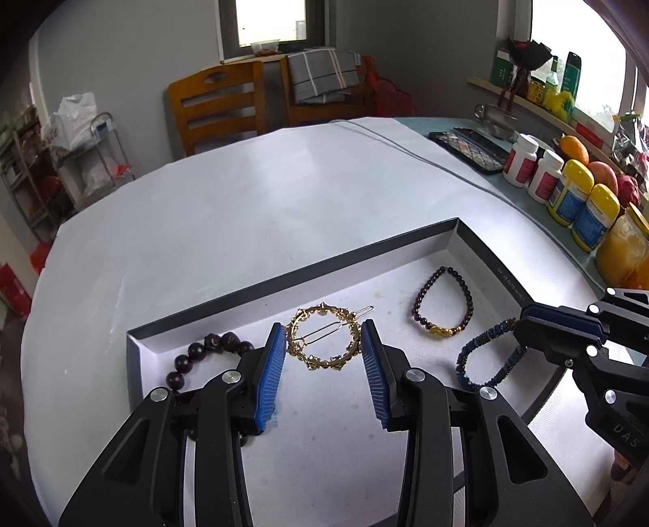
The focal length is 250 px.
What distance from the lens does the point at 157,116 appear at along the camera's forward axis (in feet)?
2.48

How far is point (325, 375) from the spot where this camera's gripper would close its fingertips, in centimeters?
4.7

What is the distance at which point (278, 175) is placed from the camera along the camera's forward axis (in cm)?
32.3

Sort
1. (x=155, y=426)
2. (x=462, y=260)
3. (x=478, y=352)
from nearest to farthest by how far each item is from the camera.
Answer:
(x=155, y=426) → (x=478, y=352) → (x=462, y=260)

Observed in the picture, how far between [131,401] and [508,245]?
382 millimetres

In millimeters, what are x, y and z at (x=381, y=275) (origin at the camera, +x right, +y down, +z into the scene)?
(49, 6, 211)

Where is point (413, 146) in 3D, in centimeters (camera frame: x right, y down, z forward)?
(15.7, -21.5, 38.5)

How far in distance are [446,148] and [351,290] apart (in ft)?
1.24

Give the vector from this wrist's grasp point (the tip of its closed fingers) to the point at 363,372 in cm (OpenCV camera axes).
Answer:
(2.7, 3.7, 2.9)

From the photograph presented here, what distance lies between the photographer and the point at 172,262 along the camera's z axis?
22.8cm

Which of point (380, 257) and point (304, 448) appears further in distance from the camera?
point (380, 257)

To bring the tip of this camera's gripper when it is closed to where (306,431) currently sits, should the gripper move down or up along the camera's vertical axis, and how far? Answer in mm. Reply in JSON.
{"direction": "down", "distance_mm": 69}

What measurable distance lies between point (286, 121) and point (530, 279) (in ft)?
3.50

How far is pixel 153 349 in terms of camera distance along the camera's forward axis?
0.511 ft

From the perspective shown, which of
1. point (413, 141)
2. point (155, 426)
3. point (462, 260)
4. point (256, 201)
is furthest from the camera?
point (413, 141)

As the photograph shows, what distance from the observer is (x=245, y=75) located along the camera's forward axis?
750 mm

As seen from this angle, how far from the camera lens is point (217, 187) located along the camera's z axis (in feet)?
1.02

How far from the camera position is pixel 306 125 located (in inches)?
37.44

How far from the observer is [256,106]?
84.9 centimetres

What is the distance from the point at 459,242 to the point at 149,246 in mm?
337

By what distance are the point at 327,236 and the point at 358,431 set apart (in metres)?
0.18

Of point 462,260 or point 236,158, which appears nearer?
point 462,260

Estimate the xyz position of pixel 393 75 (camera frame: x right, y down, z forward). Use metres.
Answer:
(0.322, -0.904, 0.883)

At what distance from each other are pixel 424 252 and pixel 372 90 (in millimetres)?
999

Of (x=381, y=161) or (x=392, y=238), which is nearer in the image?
(x=392, y=238)

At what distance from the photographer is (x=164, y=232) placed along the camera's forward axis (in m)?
0.26

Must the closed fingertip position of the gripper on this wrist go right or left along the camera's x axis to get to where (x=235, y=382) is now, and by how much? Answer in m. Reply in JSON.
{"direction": "left", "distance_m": 0.029}
